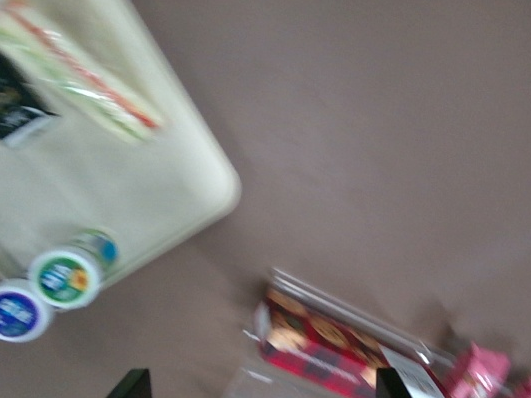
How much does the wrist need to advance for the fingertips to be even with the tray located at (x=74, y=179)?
251mm in the pointing direction.
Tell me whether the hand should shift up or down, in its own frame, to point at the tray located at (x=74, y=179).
Move the gripper up.
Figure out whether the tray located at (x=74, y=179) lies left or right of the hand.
My answer: left.
